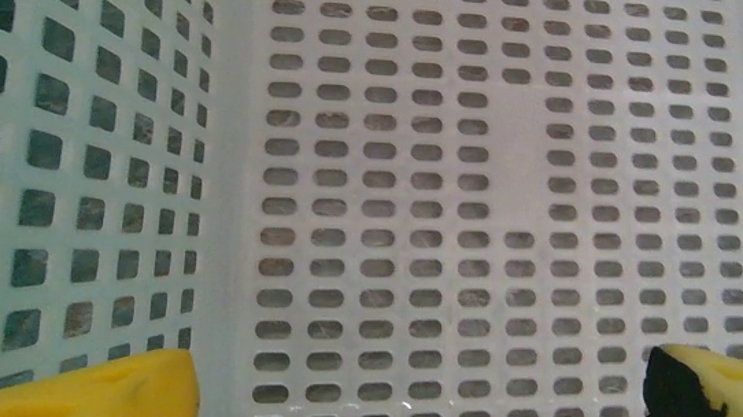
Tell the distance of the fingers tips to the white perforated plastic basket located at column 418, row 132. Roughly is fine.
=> 10 cm.
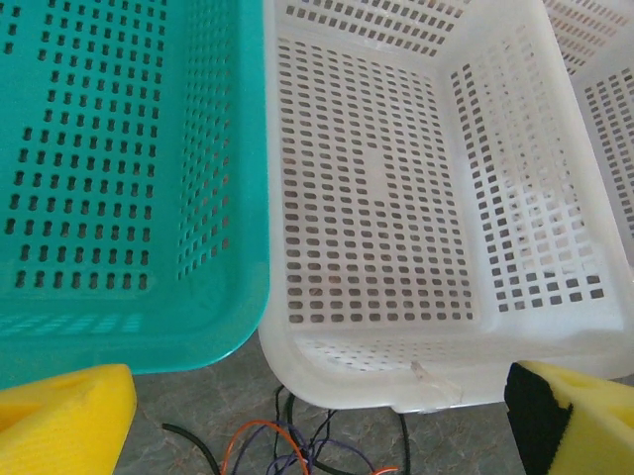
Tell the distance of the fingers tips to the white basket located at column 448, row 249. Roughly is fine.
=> 28 cm.
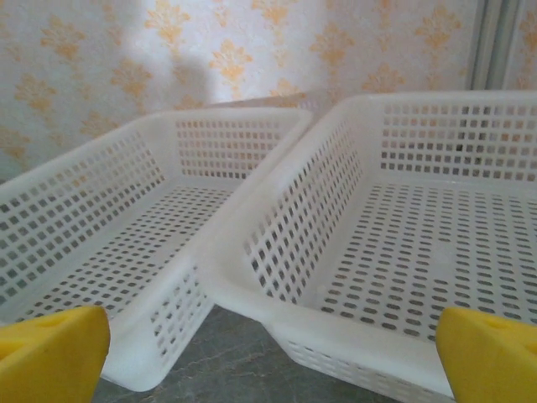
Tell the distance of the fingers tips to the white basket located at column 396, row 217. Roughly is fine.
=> 29 cm.
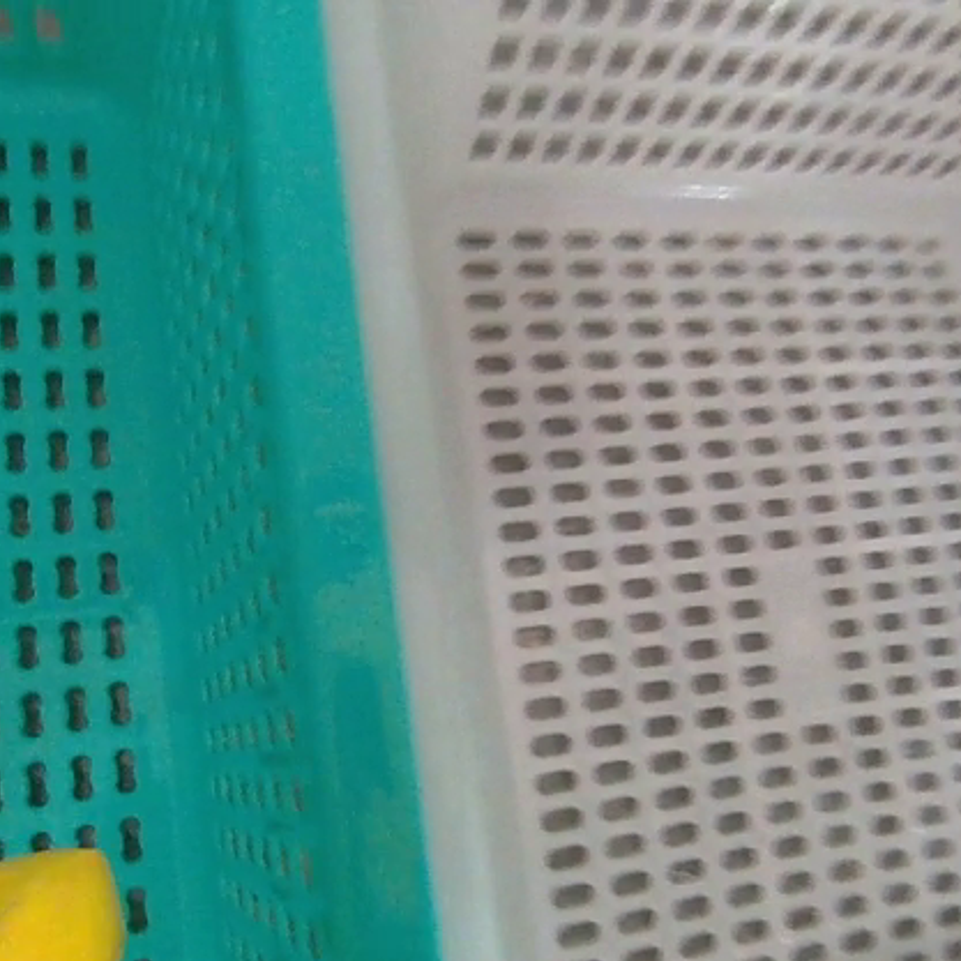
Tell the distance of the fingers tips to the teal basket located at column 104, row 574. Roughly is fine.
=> 16 cm.
